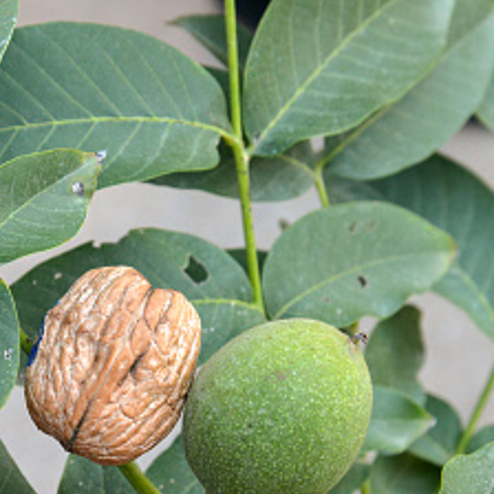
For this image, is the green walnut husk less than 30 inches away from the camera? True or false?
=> true
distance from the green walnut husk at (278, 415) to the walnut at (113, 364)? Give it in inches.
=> The estimated distance from the walnut at (113, 364) to the green walnut husk at (278, 415) is 1.5 inches.
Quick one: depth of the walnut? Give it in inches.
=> In camera coordinates, the walnut has a depth of 14.3 inches.
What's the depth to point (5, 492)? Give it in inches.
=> Point (5, 492) appears at a camera distance of 14.5 inches.
